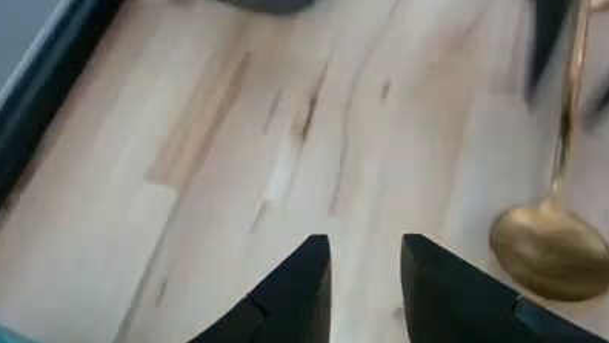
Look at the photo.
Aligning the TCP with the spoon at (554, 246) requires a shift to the right.
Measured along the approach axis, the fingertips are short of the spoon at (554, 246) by 8.8 cm.
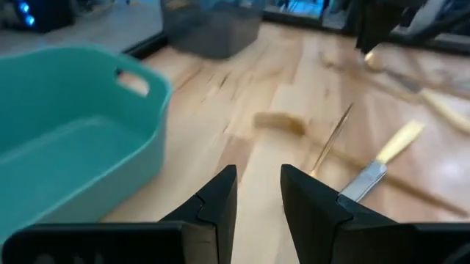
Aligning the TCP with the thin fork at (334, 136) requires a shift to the right.
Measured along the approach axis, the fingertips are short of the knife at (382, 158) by 11.7 cm.
